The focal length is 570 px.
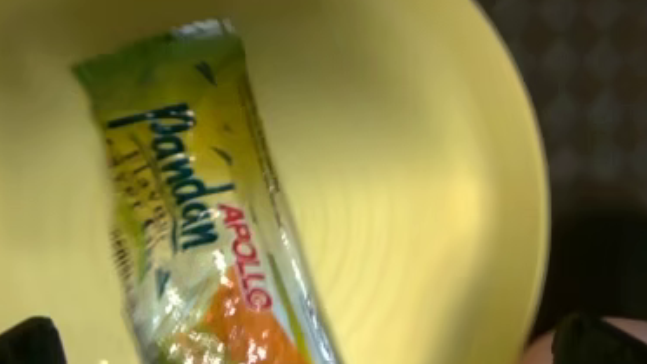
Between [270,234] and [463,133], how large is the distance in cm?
6.6

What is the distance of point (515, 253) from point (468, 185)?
0.082 feet

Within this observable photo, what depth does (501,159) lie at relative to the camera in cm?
17.2

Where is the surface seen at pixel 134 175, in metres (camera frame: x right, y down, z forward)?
(-0.050, -0.002, 0.148)

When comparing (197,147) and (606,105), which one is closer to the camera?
(197,147)

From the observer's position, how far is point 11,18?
131 mm

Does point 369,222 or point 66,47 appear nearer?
point 66,47

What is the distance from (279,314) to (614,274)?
12.7 cm

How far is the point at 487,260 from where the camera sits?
181mm

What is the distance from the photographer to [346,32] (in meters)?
0.16

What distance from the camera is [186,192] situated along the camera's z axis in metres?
0.15

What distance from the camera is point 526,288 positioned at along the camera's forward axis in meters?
0.18

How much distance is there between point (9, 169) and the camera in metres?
0.14

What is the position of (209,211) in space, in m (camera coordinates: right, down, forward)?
(-0.031, 0.008, 0.154)

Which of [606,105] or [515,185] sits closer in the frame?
[515,185]

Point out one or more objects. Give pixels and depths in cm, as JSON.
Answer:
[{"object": "yellow-green-and-orange wrapper", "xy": [200, 249], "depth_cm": 15.5}, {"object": "plate", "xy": [421, 162], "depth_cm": 17.6}]

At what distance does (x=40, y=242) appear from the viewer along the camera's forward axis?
0.493 feet

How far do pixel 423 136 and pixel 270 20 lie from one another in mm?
58
